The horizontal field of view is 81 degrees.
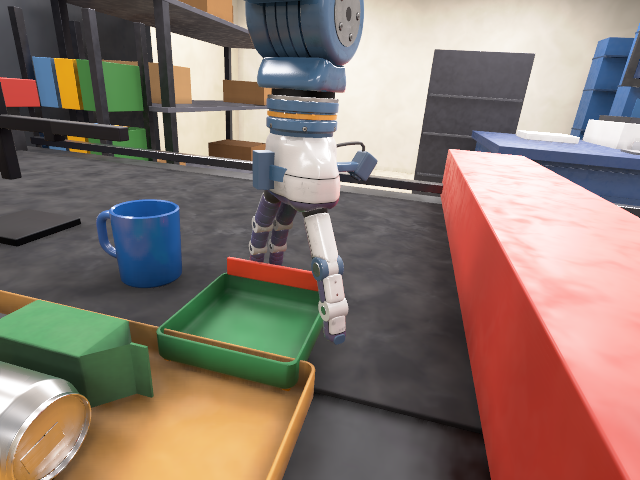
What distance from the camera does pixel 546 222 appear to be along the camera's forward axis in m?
0.380

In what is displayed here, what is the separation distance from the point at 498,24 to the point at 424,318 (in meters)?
6.048

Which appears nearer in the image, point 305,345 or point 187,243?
point 305,345

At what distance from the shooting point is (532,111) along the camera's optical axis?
5342 mm

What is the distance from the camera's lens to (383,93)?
18.911 feet

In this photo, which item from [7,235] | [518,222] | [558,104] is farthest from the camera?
[558,104]

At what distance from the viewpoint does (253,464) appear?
24.8 cm

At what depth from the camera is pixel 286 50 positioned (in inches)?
10.98

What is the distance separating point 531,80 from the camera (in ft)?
17.126

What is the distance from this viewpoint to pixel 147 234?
0.418 meters

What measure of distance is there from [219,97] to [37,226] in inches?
226.78

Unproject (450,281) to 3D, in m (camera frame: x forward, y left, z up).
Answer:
(0.519, -0.182, -0.058)

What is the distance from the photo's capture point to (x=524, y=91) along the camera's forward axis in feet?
10.949

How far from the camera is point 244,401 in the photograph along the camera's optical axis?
0.978ft

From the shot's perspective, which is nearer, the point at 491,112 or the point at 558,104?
the point at 491,112

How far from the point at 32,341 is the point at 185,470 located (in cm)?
14.8

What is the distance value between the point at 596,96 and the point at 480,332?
17.482 ft

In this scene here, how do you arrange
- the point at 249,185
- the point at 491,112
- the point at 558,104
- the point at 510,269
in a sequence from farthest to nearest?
the point at 558,104
the point at 491,112
the point at 249,185
the point at 510,269

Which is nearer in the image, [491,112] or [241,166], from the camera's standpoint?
[241,166]

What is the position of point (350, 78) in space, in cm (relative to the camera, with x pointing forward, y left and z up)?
(581.3, -47.7, 252.6)

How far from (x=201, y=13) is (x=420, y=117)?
4.363 meters

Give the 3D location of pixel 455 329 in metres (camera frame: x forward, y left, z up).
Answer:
(0.409, -0.149, -0.098)

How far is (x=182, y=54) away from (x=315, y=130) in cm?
532.4
